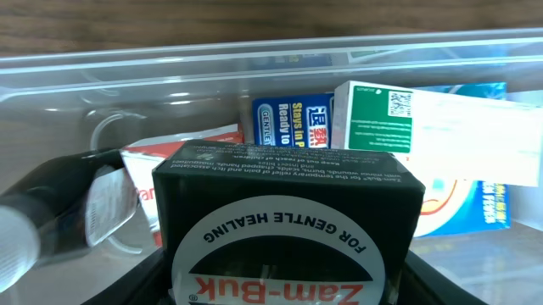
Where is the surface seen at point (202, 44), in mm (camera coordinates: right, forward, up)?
(-48, 188, 74)

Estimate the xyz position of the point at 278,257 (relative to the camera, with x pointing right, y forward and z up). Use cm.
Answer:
(0.1, 6.5, -2.5)

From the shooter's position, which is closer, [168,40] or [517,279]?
[168,40]

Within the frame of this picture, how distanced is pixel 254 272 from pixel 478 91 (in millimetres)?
181

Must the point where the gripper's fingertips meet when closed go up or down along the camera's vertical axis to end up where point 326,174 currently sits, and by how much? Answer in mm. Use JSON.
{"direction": "up", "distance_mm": 29}

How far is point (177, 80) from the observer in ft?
0.442

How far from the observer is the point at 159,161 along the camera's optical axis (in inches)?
6.06

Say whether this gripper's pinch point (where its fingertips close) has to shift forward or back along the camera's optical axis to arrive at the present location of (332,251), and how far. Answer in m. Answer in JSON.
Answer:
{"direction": "back", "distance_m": 0.031}

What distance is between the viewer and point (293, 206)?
6.1cm

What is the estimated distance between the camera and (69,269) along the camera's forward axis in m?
0.196

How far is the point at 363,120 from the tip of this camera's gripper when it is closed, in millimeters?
85

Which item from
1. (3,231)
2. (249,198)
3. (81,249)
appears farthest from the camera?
(81,249)

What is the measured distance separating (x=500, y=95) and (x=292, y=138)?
0.439 ft

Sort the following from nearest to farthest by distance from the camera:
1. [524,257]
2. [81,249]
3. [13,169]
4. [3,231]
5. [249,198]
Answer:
[249,198], [3,231], [81,249], [13,169], [524,257]

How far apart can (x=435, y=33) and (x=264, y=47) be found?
170mm

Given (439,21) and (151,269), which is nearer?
(151,269)

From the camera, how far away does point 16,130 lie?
0.597ft

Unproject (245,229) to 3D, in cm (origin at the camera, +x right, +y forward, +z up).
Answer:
(-0.6, 6.3, -1.8)

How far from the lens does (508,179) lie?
6.37 inches

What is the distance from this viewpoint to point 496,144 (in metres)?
0.158

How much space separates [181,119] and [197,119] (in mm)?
11

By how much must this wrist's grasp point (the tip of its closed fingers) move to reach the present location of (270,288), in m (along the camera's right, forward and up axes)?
(0.000, -0.027, 0.000)

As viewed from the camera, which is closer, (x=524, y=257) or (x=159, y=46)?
(x=159, y=46)

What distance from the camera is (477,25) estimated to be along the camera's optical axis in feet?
0.675

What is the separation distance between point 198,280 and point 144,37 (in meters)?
0.172

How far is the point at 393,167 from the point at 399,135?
84 mm

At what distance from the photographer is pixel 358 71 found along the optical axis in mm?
150
